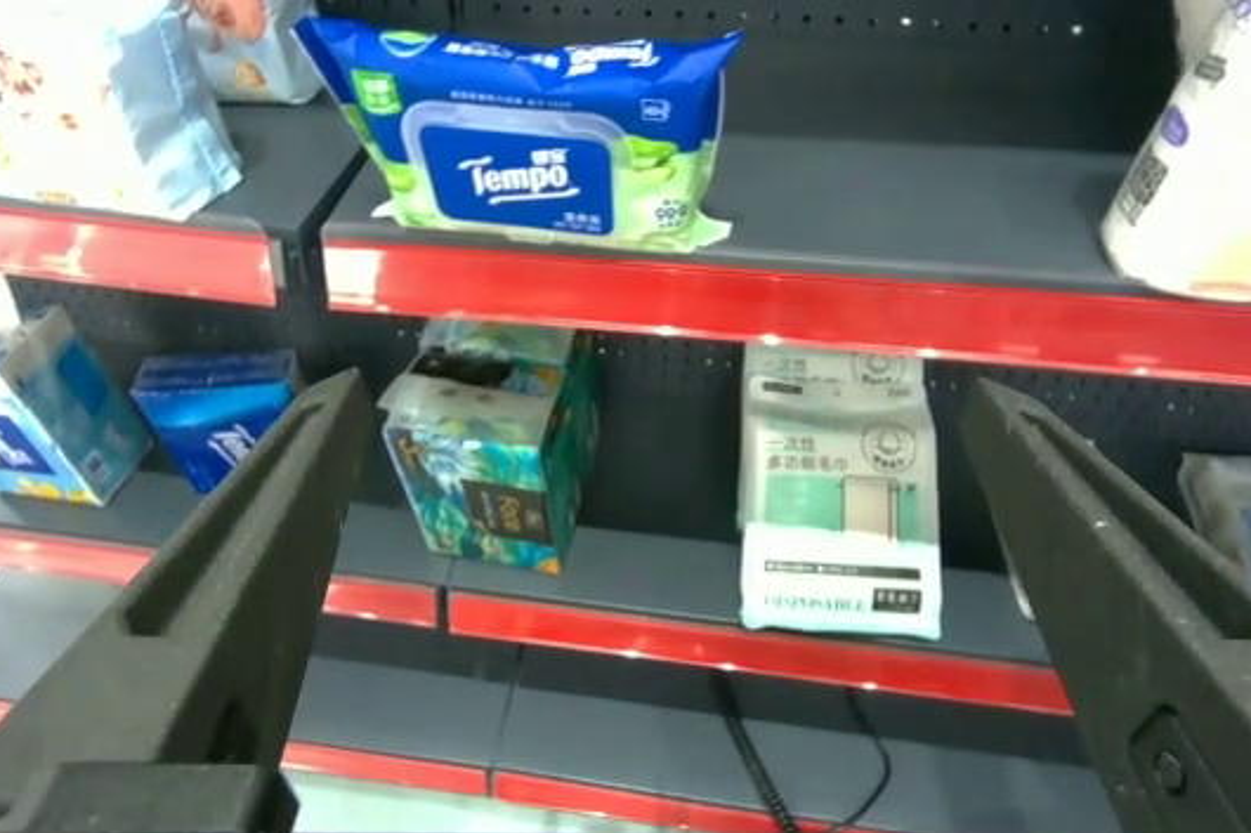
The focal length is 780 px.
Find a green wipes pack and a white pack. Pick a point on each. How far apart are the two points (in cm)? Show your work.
Green wipes pack: pixel (536, 145), depth: about 35.3 cm
White pack: pixel (841, 456), depth: about 68.3 cm
Gap in the image plane: about 27.7 cm
Depth gap = 68.3 - 35.3 = 33.0 cm
Straight-line distance = sqrt(gap in the image plane^2 + depth gap^2) = sqrt(27.7^2 + 33.0^2) = 43.1 cm
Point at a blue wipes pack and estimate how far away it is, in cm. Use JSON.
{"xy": [213, 397], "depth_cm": 67.7}
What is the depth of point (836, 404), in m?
0.706
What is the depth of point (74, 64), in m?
0.365
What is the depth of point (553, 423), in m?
0.609
